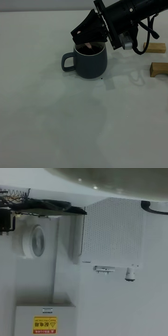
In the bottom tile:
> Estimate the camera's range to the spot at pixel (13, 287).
That's 2250 millimeters.
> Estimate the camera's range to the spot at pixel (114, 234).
That's 2263 millimeters.
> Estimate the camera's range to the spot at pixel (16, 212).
That's 1674 millimeters.
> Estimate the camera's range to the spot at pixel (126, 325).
That's 2387 millimeters.
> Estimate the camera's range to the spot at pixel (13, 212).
That's 1695 millimeters.
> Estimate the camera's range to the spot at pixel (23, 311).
That's 2176 millimeters.
